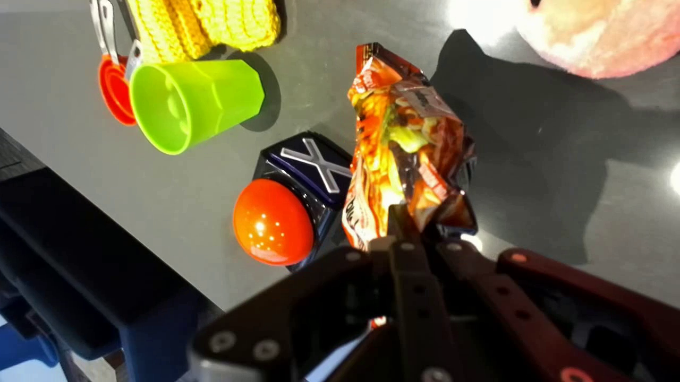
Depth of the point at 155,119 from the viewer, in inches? 15.0 in
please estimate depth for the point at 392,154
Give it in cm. 15.9 cm
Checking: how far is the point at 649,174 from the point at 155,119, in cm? 41.5 cm
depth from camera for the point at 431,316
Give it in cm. 8.8 cm
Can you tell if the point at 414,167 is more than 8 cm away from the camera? yes
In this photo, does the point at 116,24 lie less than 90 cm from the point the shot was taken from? yes
